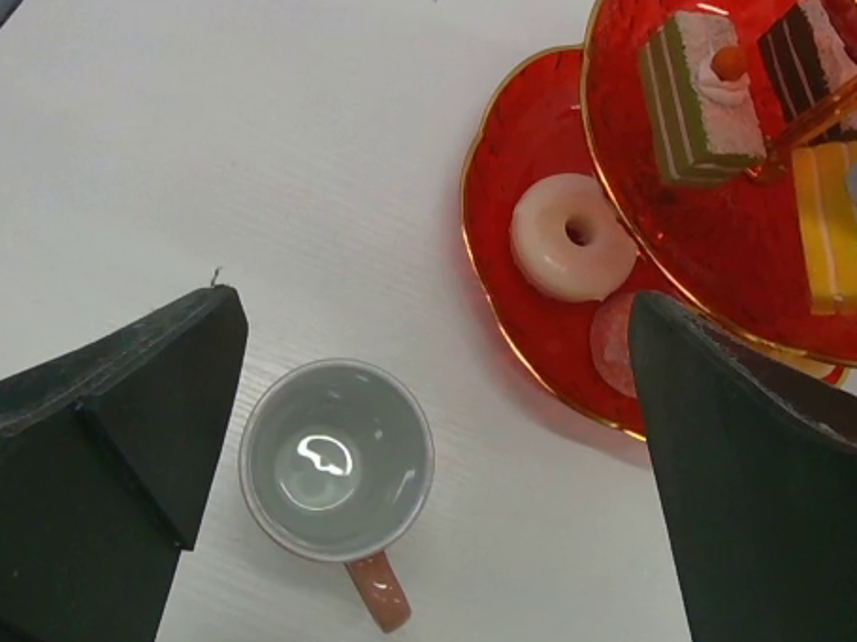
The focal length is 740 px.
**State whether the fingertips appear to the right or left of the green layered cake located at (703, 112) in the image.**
left

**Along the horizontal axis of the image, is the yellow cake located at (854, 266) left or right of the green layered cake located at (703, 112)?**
right

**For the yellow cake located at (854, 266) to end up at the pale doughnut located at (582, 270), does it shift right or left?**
left

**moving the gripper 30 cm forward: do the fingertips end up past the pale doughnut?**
yes

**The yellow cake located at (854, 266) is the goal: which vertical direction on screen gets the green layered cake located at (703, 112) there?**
down

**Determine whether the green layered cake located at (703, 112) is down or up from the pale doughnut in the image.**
up

